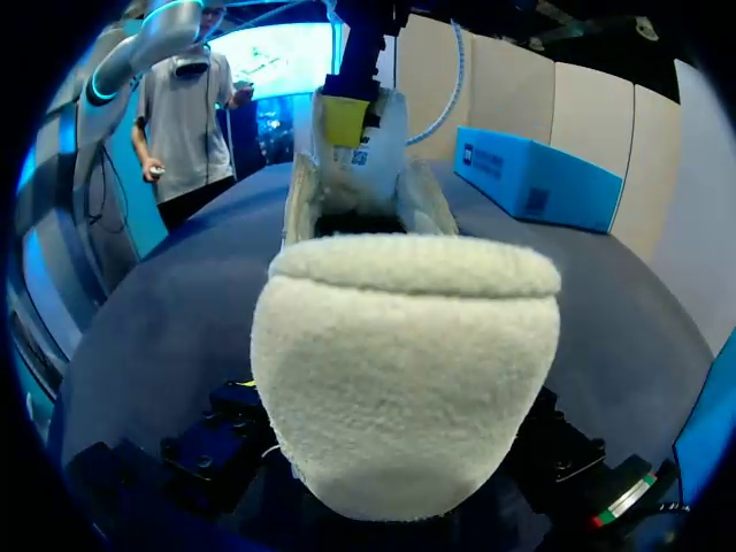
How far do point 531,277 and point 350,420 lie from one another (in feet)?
0.158

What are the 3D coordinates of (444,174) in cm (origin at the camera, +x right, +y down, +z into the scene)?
(16.5, -29.9, 60.6)

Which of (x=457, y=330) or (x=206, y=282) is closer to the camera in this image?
(x=457, y=330)

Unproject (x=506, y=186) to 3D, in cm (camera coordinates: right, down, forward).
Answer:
(22.1, -17.4, 37.4)

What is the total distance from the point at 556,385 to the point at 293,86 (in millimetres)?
2011

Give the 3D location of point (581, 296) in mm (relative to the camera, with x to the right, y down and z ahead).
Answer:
(218, 15, 203)

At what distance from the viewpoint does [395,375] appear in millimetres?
42

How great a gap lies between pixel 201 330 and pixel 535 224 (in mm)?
478

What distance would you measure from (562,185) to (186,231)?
67.9 cm

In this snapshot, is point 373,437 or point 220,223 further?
point 220,223

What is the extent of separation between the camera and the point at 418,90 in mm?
1325

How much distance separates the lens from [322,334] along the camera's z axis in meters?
0.043

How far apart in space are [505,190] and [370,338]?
44.1 centimetres

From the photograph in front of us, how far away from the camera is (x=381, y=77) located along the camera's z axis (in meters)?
1.273

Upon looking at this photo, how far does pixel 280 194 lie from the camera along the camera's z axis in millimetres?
446

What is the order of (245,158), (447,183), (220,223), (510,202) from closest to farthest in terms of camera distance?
(220,223), (510,202), (447,183), (245,158)

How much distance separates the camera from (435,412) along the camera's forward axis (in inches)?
1.68

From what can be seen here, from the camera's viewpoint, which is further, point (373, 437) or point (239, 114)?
point (239, 114)

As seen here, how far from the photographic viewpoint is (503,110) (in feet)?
4.765

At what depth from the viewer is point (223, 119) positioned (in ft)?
3.626

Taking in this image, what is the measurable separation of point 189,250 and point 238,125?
172.6 cm

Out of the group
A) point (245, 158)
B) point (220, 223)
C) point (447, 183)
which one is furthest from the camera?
point (245, 158)

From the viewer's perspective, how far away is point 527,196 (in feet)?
1.099
